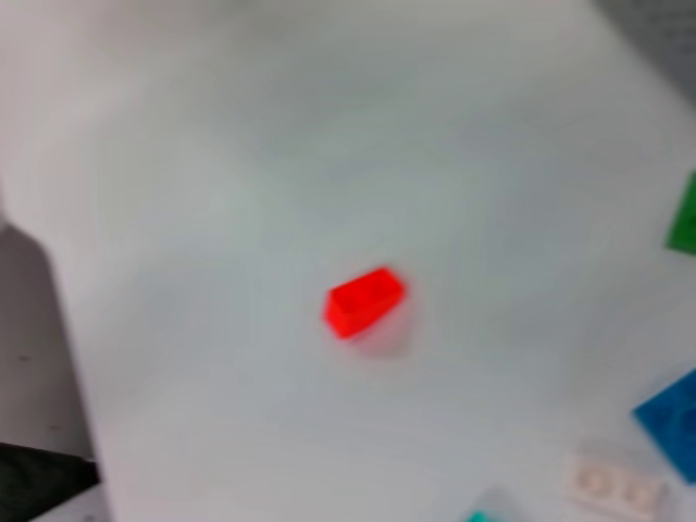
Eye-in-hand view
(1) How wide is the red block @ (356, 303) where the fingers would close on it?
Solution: My estimate is 21 mm.
